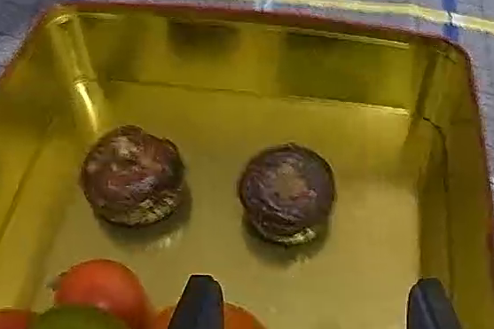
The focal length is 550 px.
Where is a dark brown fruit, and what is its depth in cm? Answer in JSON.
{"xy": [134, 175], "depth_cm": 18.8}
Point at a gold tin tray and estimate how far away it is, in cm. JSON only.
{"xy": [386, 103], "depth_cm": 23.9}
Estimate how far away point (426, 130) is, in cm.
23.7
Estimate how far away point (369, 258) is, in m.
0.20
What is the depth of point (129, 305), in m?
0.16
